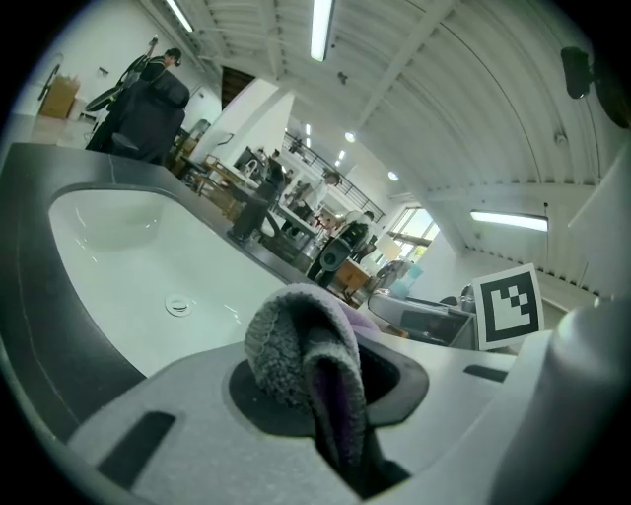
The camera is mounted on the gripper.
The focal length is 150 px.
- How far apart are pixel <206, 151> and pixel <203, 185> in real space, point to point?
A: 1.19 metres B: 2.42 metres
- A
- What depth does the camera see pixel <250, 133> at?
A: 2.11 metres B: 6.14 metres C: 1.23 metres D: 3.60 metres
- A
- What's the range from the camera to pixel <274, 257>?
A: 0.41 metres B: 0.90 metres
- A
